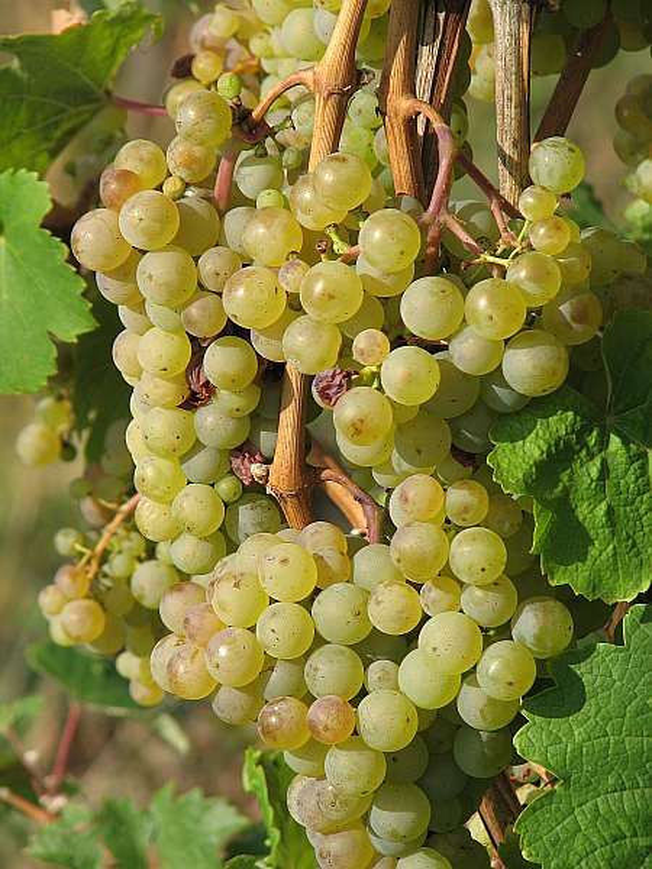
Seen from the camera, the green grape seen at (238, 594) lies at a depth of 15.3 in.
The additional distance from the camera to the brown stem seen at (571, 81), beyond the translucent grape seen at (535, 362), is 2.4 in.
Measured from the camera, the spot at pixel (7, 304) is 18.7 in away.
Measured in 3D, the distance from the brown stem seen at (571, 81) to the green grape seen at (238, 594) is 5.7 in.
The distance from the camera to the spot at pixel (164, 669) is 15.9 in.
